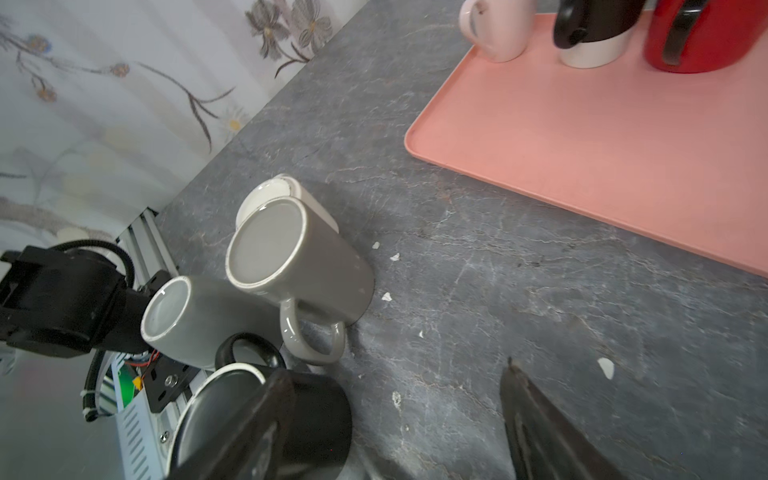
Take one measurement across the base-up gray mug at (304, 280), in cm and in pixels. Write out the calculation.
Actual size ≈ 12.7 cm
Edges: (248, 217), (345, 326)
Size in the image = √((345 − 248)² + (326 − 217)²) = 146 px
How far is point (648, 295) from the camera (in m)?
0.20
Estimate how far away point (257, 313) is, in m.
0.27
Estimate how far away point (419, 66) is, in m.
0.45
